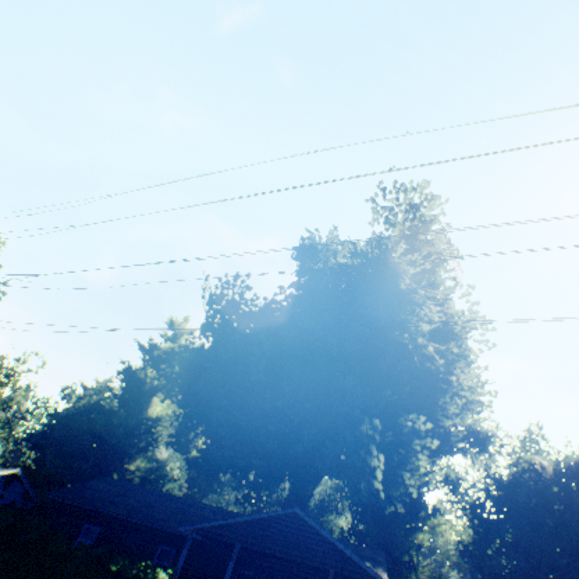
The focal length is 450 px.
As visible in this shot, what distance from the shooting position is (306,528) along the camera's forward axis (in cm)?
2399

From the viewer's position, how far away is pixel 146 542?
29206 mm

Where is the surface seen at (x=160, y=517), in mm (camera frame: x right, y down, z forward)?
(-7688, 14236, 29809)

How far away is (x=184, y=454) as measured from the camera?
241ft

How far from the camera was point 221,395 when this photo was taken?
1411 inches

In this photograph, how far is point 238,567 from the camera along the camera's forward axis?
2781cm

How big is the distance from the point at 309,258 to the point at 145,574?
94.8 ft

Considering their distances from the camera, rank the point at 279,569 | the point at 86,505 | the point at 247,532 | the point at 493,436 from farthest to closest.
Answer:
the point at 493,436 → the point at 86,505 → the point at 279,569 → the point at 247,532

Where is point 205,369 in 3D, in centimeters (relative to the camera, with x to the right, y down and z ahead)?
(-622, 632, 3633)

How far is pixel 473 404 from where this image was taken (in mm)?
42221

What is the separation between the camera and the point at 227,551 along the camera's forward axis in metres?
28.3

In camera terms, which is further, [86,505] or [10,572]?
[86,505]

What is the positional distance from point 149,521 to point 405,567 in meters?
19.0

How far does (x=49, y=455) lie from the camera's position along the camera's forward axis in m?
70.0

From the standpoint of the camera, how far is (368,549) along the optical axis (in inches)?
1235

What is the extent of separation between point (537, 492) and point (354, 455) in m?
31.7

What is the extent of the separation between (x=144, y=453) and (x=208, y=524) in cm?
2391

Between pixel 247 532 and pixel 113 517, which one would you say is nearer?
pixel 247 532

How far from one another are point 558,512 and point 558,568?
5.58 m

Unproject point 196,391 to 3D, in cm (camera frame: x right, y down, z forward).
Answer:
(-688, 808, 3659)

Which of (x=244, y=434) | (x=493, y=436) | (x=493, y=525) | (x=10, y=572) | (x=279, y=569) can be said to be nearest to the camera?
(x=10, y=572)

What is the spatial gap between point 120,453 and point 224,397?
15.8m

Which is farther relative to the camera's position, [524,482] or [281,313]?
[524,482]
